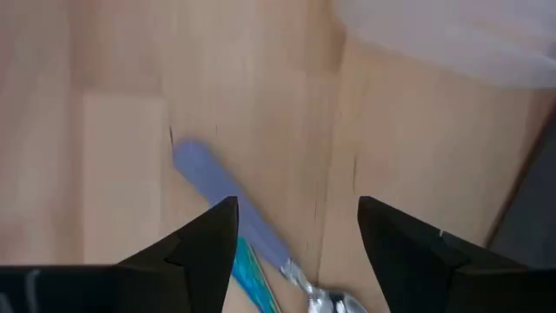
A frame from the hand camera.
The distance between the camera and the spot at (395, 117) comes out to 0.152 m.
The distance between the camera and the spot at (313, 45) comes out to 0.144 m.
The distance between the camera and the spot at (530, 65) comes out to 0.152 m.
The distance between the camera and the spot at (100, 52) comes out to 0.139 m.
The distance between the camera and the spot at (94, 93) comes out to 0.142 m.
